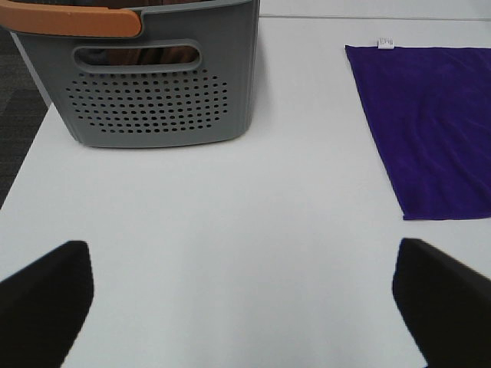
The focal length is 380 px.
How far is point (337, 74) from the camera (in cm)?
58.6
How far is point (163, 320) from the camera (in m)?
0.346
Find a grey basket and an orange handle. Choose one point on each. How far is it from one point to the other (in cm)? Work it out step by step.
Grey basket: at (162, 100), depth: about 41.1 cm
Orange handle: at (70, 18), depth: about 32.4 cm
Gap in the image plane: about 7.9 cm
Depth gap = 41.1 - 32.4 = 8.7 cm
Total distance = sqrt(gap in the image plane^2 + depth gap^2) = sqrt(7.9^2 + 8.7^2) = 11.8 cm
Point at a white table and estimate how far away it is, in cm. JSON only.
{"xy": [231, 215], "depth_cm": 41.9}
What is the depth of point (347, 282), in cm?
37.3
